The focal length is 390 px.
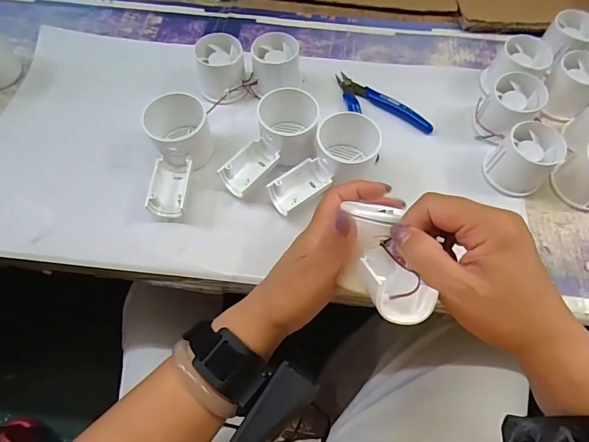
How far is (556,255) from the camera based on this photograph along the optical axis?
363mm

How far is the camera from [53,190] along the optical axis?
0.398 metres

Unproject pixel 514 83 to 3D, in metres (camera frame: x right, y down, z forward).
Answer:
(0.225, -0.141, 0.399)

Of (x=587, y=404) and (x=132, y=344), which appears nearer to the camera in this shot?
(x=587, y=404)

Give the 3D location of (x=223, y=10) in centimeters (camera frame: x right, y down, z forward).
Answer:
(-9.4, -28.0, 51.9)

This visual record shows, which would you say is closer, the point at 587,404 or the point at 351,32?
the point at 587,404

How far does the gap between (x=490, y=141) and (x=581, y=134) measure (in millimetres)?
85

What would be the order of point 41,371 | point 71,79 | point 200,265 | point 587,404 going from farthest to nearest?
point 41,371, point 71,79, point 200,265, point 587,404

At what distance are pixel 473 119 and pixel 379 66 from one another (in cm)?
12.6

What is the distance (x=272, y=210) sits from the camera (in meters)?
0.382

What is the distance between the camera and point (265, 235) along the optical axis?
372 mm

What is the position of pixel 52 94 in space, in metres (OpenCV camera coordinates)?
(-0.278, -0.145, 0.448)

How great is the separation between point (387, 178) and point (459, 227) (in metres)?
0.178

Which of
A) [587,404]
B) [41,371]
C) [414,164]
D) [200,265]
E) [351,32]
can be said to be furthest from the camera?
[41,371]

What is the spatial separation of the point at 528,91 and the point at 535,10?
0.595 feet

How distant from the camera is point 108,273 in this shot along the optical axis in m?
0.364

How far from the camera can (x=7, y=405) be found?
1143 mm

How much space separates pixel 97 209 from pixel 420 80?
0.383m

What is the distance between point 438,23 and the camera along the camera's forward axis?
0.505m

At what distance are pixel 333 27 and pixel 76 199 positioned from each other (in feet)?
1.221

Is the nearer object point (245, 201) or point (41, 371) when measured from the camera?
point (245, 201)

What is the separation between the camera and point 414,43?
0.490 metres

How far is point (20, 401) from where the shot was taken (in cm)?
117.4
